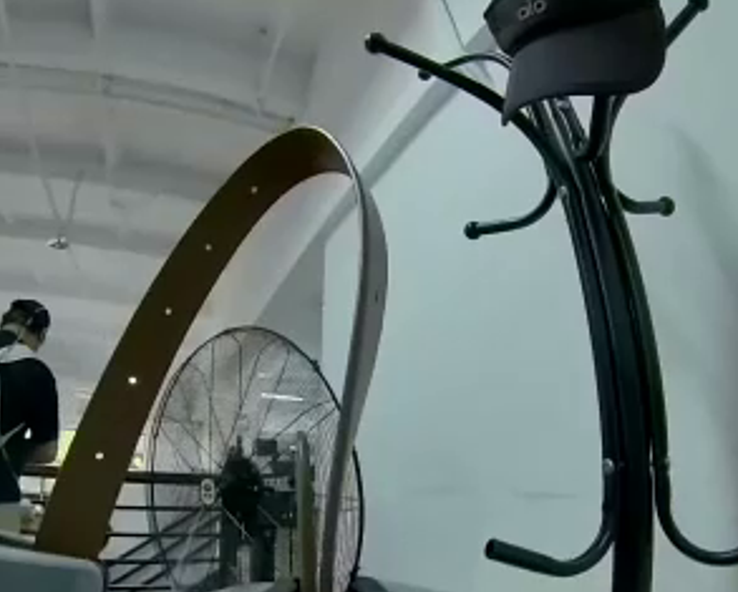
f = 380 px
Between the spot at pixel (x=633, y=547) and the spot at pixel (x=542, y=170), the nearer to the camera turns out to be the spot at pixel (x=633, y=547).
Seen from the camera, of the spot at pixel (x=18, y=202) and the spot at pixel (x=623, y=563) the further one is the spot at pixel (x=18, y=202).
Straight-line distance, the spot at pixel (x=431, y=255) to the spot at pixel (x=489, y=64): 0.554 meters.
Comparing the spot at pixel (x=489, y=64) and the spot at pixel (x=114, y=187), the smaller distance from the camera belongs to the spot at pixel (x=489, y=64).
